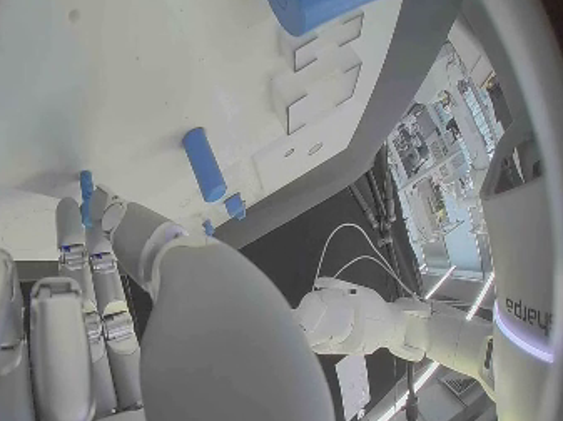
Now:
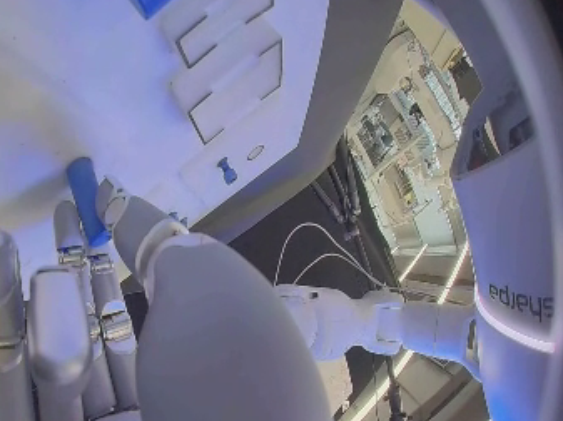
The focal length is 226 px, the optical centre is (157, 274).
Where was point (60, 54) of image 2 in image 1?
[212, 35]
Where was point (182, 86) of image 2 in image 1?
[282, 84]
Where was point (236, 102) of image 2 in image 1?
[319, 105]
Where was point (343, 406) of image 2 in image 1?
[358, 415]
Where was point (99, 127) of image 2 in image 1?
[215, 103]
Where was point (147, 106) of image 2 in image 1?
[253, 94]
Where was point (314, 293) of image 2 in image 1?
[353, 289]
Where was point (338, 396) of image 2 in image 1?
[355, 404]
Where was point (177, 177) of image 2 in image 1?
[252, 160]
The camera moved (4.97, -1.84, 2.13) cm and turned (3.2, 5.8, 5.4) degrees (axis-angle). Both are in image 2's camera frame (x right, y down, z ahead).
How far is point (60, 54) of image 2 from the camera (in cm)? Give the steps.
In image 1: (212, 35)
Lens distortion: too large to triangulate
Estimated depth ≈ 7.2 cm
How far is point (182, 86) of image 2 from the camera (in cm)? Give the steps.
In image 1: (282, 84)
Lens distortion: too large to triangulate
Estimated depth ≈ 11.0 cm
